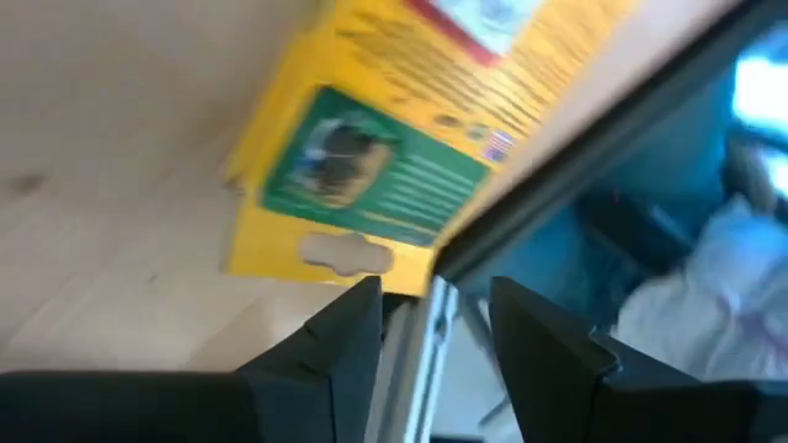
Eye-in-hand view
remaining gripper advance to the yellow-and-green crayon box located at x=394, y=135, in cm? 1.1 cm
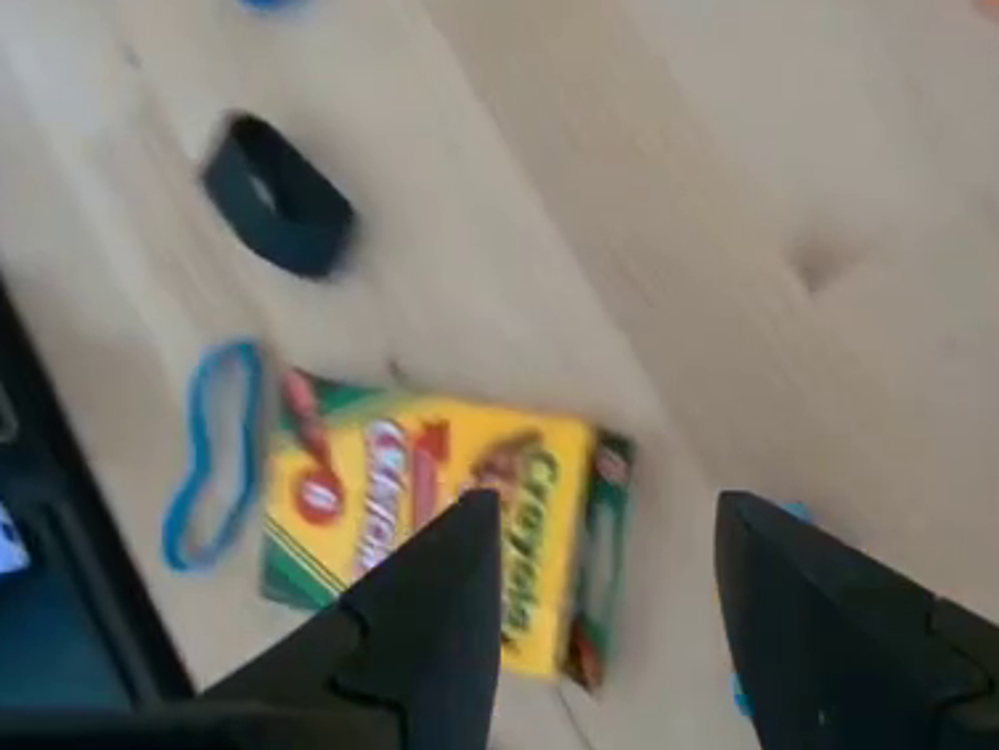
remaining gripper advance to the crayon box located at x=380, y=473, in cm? 13.4 cm
